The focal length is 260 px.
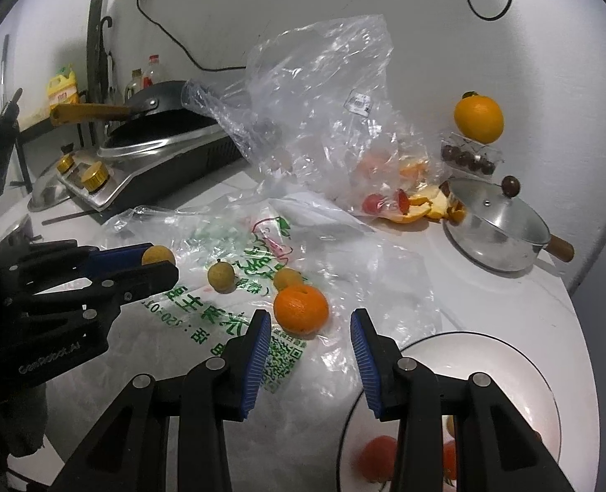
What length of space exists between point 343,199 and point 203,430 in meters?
0.279

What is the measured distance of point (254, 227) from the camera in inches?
9.99

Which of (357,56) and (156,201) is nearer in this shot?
(357,56)

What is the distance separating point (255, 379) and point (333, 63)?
31.1cm

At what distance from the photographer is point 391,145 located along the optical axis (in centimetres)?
28.5

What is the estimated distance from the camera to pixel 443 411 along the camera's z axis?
0.196 feet

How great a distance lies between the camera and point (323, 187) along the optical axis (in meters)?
0.291

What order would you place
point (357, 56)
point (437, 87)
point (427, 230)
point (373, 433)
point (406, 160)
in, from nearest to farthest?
point (373, 433) → point (357, 56) → point (427, 230) → point (406, 160) → point (437, 87)

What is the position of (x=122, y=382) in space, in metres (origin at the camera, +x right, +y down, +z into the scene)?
(-0.137, 0.102, 0.135)

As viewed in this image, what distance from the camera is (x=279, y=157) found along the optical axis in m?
0.324

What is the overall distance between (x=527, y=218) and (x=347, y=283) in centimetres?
28.2

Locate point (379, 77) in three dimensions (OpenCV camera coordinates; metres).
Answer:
(0.095, -0.213, 0.261)

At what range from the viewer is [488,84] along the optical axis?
1.122ft

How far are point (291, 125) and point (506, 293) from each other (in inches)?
12.94

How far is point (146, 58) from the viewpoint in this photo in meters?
0.569

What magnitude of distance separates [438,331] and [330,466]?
0.128m

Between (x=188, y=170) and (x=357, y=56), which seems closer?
(x=357, y=56)

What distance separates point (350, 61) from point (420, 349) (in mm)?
304

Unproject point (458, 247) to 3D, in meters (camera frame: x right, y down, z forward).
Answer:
(0.204, 0.001, 0.292)

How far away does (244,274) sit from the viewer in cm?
23.8

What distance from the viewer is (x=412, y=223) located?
327 mm

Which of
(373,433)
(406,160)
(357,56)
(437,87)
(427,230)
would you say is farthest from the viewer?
(437,87)

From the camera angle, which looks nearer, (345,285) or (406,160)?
(345,285)
